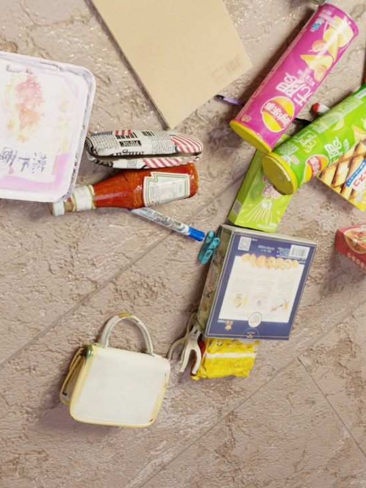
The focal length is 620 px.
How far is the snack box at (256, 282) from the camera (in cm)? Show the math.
Edges: (268, 232), (241, 339)
True size parallel to the image plane ≈ 18.3 cm
Apparent size = √((268 - 241)² + (339 - 232)²) = 110 px
Distance = focal length × true size / apparent size = 620 × 18.3 / 110 = 103.1 cm
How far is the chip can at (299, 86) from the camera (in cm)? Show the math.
Edges: (344, 11), (246, 140)
True size parallel to the image plane ≈ 22.8 cm
Apparent size = √((344 - 246)² + (140 - 11)²) = 162 px
Distance = focal length × true size / apparent size = 620 × 22.8 / 162 = 87.3 cm
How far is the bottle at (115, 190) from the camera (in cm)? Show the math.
Edges: (51, 203), (198, 188)
True size parallel to the image plane ≈ 20.3 cm
Apparent size = √((198 - 51)² + (203 - 188)²) = 148 px
Distance = focal length × true size / apparent size = 620 × 20.3 / 148 = 85.0 cm
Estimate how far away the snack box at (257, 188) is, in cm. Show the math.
Edges: (264, 153), (233, 224)
True size parallel to the image plane ≈ 12.3 cm
Apparent size = √((264 - 233)² + (224 - 153)²) = 77 px
Distance = focal length × true size / apparent size = 620 × 12.3 / 77 = 99.0 cm
